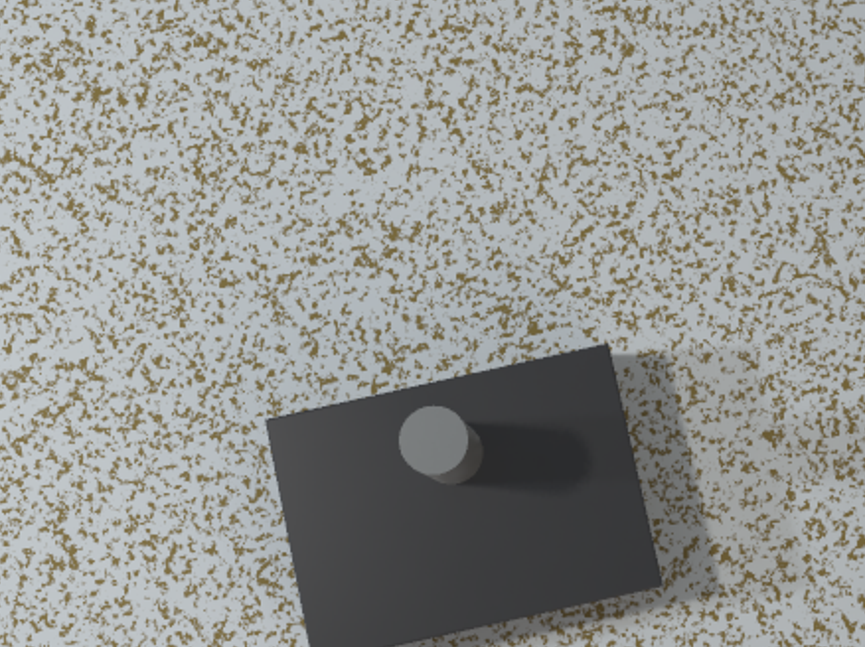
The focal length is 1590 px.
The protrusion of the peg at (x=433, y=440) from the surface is 29 millimeters.
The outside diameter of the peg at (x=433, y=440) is 12 millimeters.
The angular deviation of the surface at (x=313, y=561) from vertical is 90°.
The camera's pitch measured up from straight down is 12°.
